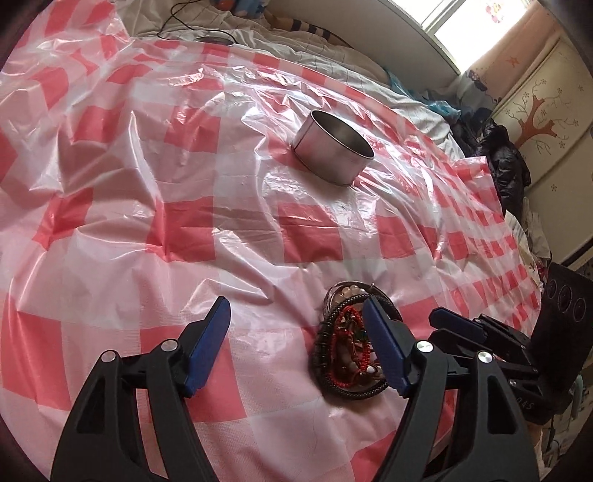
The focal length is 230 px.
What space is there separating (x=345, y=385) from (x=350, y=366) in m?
0.01

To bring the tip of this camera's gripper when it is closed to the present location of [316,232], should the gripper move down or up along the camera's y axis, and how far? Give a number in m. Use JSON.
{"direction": "up", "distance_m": 0.043}

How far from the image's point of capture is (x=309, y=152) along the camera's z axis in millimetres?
248

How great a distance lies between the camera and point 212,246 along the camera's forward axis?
0.519 ft

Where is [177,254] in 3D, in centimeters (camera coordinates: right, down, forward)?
(-8.4, 0.9, 14.9)

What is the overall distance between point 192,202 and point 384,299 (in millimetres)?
173

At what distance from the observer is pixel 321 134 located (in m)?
0.23

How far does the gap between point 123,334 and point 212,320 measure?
0.06 metres

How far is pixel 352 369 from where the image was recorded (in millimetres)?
137

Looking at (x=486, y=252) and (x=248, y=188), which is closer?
(x=248, y=188)

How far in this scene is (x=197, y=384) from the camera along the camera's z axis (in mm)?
66

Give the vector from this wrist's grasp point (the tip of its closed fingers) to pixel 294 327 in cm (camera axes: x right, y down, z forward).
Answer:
(0.0, 2.5, 2.1)

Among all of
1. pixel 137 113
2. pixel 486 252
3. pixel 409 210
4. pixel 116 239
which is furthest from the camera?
pixel 486 252

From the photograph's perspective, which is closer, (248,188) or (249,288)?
(249,288)

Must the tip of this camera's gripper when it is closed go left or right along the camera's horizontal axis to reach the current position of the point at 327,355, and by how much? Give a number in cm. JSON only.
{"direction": "right", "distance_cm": 2.2}

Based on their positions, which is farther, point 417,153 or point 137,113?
point 417,153

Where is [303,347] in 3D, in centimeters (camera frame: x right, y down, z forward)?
(0.6, 7.2, 14.5)

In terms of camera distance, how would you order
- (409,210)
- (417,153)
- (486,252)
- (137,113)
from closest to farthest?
(137,113) < (409,210) < (486,252) < (417,153)

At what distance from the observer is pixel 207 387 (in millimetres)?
96

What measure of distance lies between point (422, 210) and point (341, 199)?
17.0 cm

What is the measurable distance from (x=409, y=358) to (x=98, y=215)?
7.84 inches

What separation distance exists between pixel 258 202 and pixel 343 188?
126mm

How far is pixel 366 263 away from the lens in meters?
0.21

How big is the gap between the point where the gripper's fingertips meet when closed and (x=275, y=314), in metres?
0.03

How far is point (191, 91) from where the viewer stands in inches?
8.15

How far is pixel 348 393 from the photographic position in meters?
0.13

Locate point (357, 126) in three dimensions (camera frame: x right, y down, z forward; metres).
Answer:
(0.126, -0.231, 0.409)
